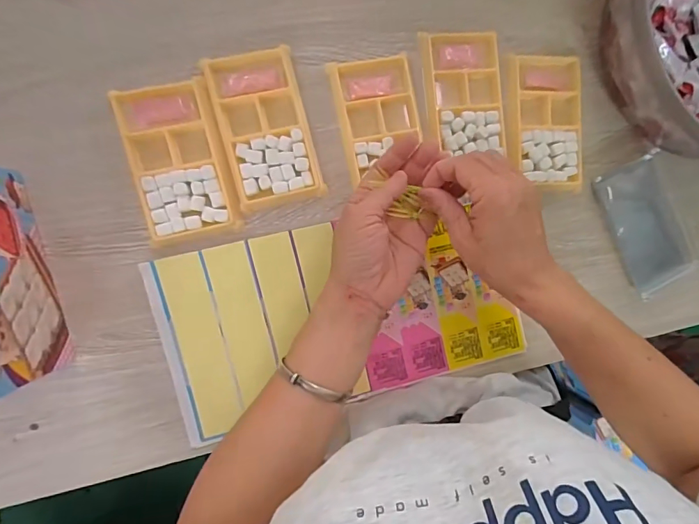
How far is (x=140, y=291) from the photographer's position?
0.396 metres

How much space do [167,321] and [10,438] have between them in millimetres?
164

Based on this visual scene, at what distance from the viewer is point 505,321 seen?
42.1 centimetres

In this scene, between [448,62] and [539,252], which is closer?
[539,252]

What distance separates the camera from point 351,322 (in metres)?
0.326

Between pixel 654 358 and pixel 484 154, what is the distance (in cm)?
20.2

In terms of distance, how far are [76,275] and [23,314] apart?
6.4cm

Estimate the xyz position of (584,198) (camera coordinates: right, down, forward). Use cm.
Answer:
(24.7, -6.6, 42.1)

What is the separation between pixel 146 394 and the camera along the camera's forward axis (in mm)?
402

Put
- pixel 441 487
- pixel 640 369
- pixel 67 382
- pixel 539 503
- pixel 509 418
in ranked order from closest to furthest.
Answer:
1. pixel 539 503
2. pixel 441 487
3. pixel 509 418
4. pixel 640 369
5. pixel 67 382

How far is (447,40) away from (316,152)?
17.1cm

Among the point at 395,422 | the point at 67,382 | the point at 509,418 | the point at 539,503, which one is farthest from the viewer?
the point at 67,382

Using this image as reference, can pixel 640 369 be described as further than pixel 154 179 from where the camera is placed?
No

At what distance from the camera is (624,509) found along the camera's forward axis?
0.170 meters

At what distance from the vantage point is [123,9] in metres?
0.396

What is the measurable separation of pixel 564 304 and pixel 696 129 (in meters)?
0.197

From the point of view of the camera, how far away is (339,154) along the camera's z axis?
40.9cm

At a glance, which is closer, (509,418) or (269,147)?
(509,418)

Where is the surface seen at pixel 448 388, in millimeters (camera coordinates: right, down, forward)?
(94, 118, 388)

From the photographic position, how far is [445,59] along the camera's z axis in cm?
41.5

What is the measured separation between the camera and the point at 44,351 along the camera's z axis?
35.8cm

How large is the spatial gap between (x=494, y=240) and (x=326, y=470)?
185 millimetres

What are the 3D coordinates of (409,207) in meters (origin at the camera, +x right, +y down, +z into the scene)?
(0.053, -0.047, 0.364)
